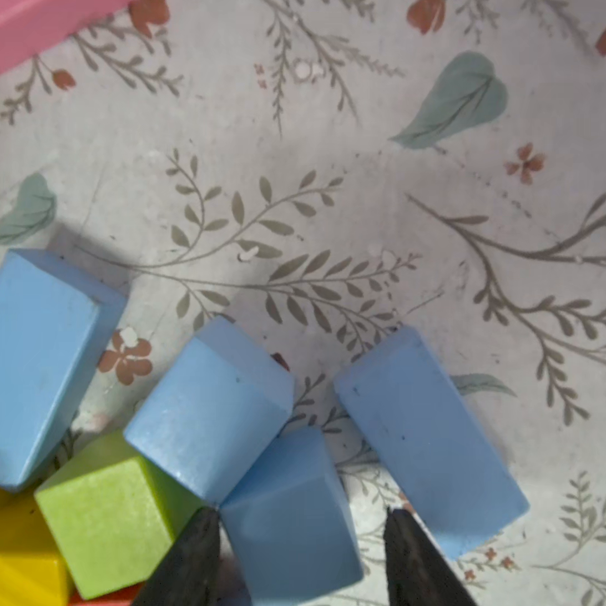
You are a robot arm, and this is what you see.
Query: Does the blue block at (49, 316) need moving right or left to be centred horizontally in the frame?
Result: right
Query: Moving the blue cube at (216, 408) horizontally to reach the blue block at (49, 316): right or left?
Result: left
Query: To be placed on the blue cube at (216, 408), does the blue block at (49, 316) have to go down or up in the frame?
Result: down
